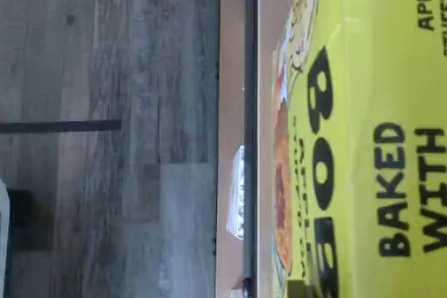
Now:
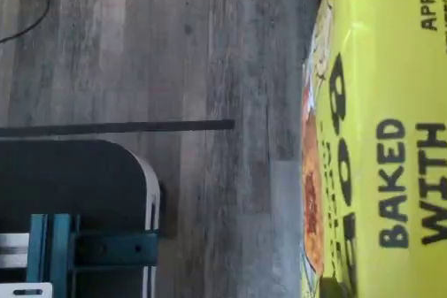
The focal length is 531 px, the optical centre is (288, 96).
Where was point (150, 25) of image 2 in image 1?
[27, 14]
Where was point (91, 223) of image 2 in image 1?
out of view
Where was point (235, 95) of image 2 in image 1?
[122, 93]
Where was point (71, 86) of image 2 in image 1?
out of view
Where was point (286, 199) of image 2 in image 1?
[176, 205]
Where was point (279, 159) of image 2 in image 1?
[170, 162]
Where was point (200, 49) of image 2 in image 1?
[84, 41]
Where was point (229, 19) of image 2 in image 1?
[118, 9]
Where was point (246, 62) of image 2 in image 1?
[136, 56]
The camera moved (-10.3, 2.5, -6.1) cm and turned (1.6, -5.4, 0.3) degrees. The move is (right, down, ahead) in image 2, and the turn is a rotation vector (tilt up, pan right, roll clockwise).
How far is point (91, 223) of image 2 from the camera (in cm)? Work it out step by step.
Same point in image 1: out of view, so can't triangulate
Estimated depth ~ 67.2 cm
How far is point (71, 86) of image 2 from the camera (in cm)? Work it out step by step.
Same point in image 1: out of view, so can't triangulate
Estimated depth ~ 105.1 cm
